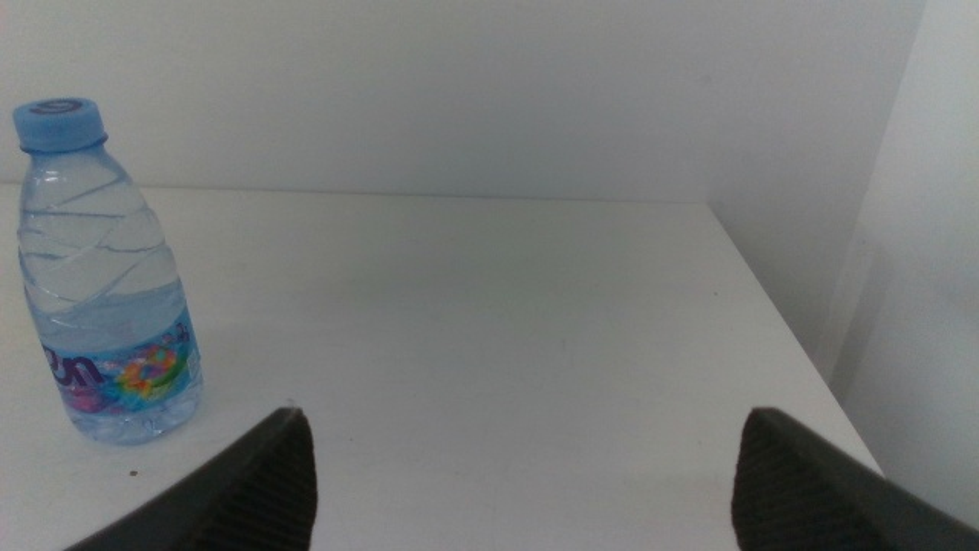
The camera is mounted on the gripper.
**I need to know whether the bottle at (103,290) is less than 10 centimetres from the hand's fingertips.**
no

